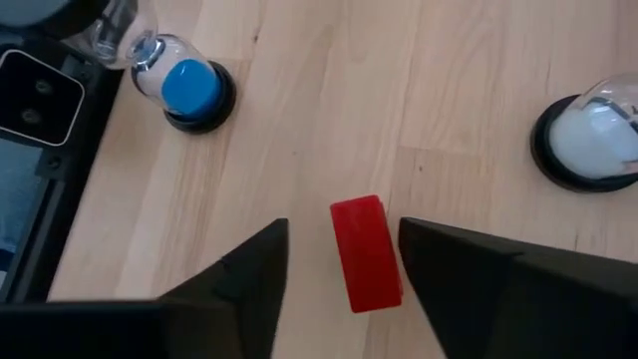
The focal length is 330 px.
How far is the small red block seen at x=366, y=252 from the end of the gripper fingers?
1.0 cm

